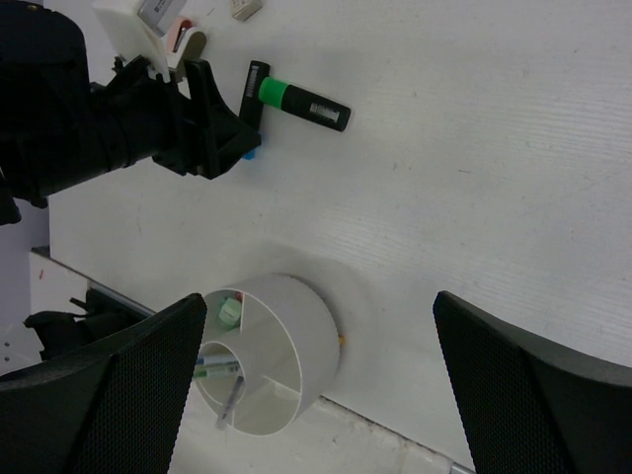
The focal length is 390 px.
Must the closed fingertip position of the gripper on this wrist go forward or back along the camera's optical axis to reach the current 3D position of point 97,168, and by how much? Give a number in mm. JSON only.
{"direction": "forward", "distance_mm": 127}

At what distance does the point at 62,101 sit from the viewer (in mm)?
232

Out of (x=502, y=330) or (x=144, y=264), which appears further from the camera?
(x=144, y=264)

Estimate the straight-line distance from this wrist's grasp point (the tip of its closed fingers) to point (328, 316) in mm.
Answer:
253

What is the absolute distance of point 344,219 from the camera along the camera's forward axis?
401 mm

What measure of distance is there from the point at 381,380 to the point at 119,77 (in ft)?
1.17

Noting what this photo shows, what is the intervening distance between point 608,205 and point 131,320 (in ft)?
2.00

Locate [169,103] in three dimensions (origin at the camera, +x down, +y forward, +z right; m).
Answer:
(-0.104, 0.287, -0.115)

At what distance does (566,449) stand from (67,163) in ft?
0.99

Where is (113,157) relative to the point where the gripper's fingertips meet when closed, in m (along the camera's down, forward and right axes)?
(-0.080, 0.131, -0.152)

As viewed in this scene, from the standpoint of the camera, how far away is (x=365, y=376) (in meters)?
0.41

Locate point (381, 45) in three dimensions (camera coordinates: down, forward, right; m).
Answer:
(-0.182, 0.357, 0.053)

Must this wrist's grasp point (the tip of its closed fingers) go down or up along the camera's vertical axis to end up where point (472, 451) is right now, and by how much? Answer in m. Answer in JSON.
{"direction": "down", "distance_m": 0.043}

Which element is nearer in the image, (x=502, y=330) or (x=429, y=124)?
(x=502, y=330)

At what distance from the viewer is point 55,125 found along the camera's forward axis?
0.24 meters

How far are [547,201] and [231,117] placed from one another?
276 millimetres

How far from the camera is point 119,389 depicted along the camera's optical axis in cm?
8.7

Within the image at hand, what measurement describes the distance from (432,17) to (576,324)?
0.928 ft

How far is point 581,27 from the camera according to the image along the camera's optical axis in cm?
28.1

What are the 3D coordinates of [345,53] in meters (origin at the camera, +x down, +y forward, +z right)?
(-0.184, 0.375, 0.021)

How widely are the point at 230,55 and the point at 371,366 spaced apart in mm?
382

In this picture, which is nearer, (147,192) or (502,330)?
(502,330)

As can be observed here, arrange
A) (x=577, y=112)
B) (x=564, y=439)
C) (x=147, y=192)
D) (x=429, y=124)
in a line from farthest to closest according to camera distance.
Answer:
(x=147, y=192) > (x=429, y=124) > (x=577, y=112) > (x=564, y=439)

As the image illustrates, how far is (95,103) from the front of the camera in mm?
259

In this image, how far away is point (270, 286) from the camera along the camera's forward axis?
1.246 feet

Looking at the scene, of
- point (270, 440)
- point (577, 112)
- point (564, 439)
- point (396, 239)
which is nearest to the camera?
point (564, 439)

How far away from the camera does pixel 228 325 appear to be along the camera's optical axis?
15.87 inches
